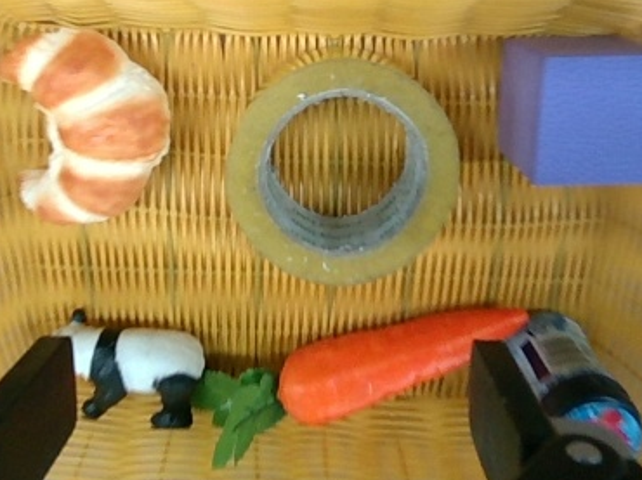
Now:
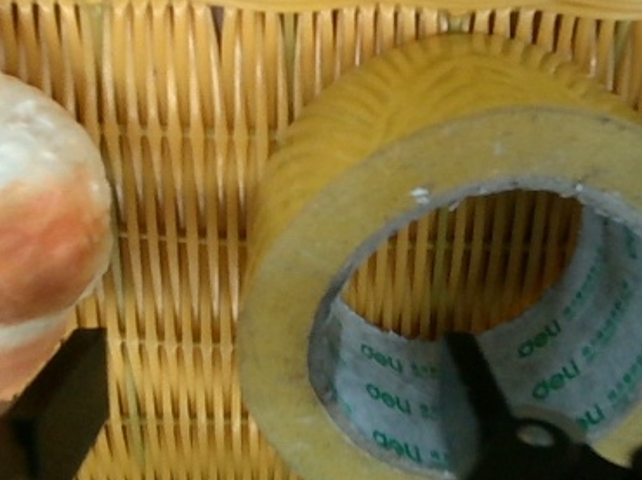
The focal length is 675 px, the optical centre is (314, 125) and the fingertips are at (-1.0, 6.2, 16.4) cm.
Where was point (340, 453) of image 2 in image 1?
[274, 235]
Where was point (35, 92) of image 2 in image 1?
[141, 67]
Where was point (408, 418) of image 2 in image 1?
[312, 234]
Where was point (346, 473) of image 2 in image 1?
[277, 247]
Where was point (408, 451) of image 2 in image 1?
[308, 240]
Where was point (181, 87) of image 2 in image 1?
[204, 72]
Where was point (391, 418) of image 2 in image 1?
[302, 230]
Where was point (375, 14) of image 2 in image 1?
[296, 38]
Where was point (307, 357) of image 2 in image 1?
[258, 179]
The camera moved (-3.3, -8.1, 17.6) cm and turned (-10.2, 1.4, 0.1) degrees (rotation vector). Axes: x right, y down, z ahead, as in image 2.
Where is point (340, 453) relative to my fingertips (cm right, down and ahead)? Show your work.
Same point in image 1: (274, 235)
Lens distortion: small
With the camera's turn undone = (274, 235) rotated by (10.2, -1.4, -0.1) degrees = (258, 114)
Disparity in y = 114 - 453 = -339 px
Pixels from centre = 114 - 125 = -11 px
Depth = (focal length × move down - pixels from centre × move ahead) / disparity = (675 × (-8.1) - (-11) × 17.6) / (-339) = (-5467.5 - (-193.6)) / (-339) = -5273.9 / (-339) = 15.6 cm
Right of the camera = (x - centre x) × depth / focal length = (340 - 314) × 15.6 / 675 = 0.6 cm
Down from the camera = (y - centre y) × depth / focal length = (453 - 125) × 15.6 / 675 = 7.6 cm
From the fingertips = (right, down, depth) - fingertips = (0.6, 7.6, 15.6) - (-1.0, 6.2, 16.4) = (1.6, 1.4, -0.8) cm
Between the fingers? maybe
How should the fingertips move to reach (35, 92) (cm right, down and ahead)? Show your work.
Same point in image 1: (141, 67)
Lens distortion: small
With the camera's turn undone = (141, 67) rotated by (10.2, -1.4, -0.1) degrees = (117, -58)
Disparity in y = -58 - 92 = -150 px
Pixels from centre = -58 - 125 = -183 px
Depth = (focal length × move down - pixels from centre × move ahead) / disparity = (675 × (-8.1) - (-183) × 17.6) / (-150) = (-5467.5 - (-3220.8)) / (-150) = -2246.7 / (-150) = 15.0 cm
Right of the camera = (x - centre x) × depth / focal length = (35 - 314) × 15.0 / 675 = -6.2 cm
Down from the camera = (y - centre y) × depth / focal length = (92 - 125) × 15.0 / 675 = -0.7 cm
From the fingertips = (right, down, depth) - fingertips = (-6.2, -0.7, 15.0) - (-1.0, 6.2, 16.4) = (-5.2, -6.9, -1.4) cm
Between the fingers? no
